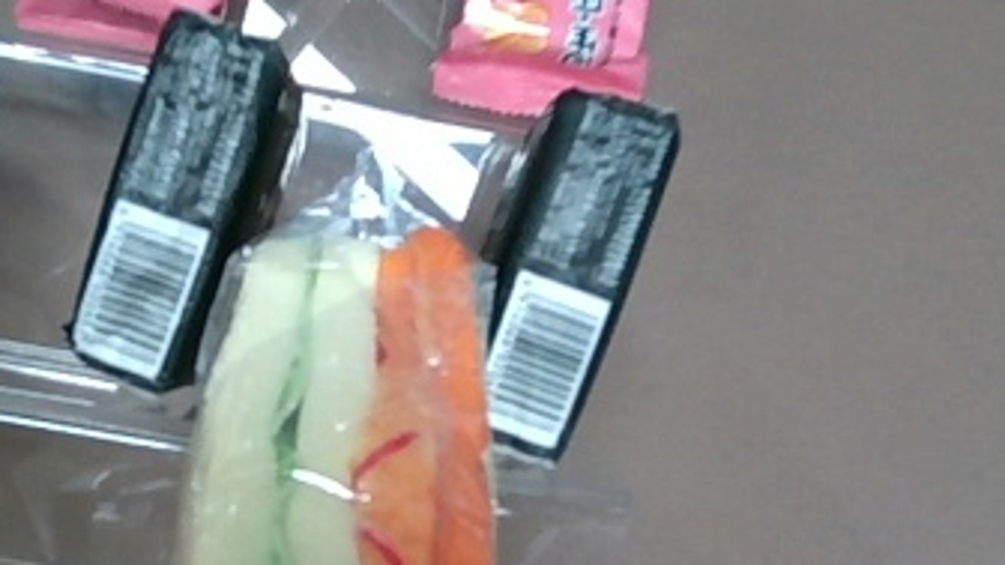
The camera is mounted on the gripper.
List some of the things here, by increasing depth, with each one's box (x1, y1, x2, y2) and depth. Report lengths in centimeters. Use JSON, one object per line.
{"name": "black rectangular package", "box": [69, 12, 299, 392], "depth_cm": 22.6}
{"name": "black rectangular package", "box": [488, 90, 679, 460], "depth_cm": 23.1}

